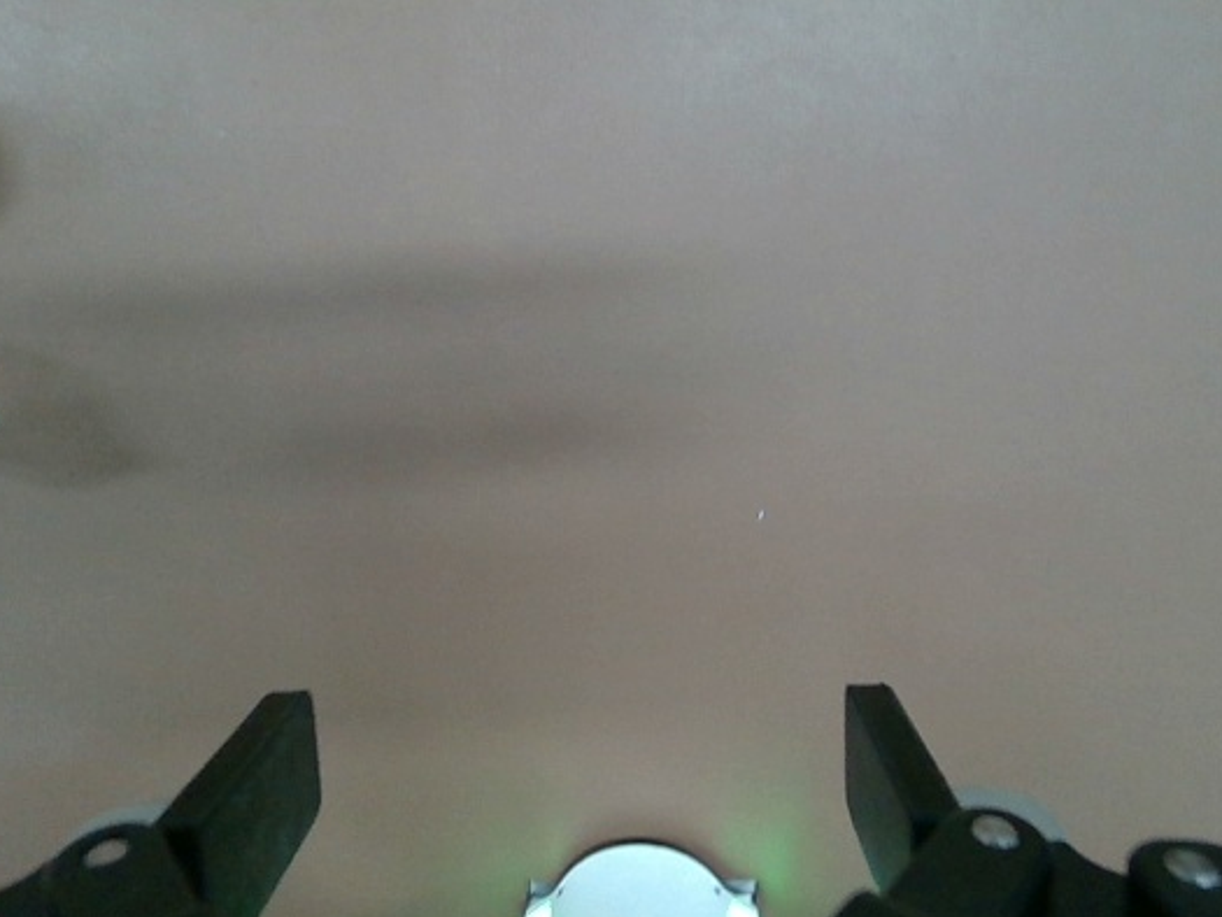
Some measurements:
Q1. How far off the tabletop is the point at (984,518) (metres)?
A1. It's 0.000 meters up.

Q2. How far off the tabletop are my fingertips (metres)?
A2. The drop is 0.446 meters.

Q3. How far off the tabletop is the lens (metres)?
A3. The camera is at 0.587 meters.

